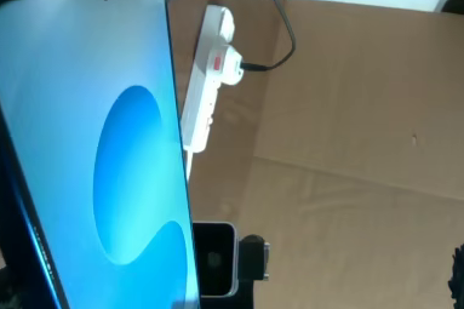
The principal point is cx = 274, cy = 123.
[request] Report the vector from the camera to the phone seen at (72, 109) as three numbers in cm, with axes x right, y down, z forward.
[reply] (-3.6, -0.2, 6.9)
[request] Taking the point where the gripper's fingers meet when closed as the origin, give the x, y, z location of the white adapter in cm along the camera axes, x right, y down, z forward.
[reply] (-7.6, -10.5, 42.9)
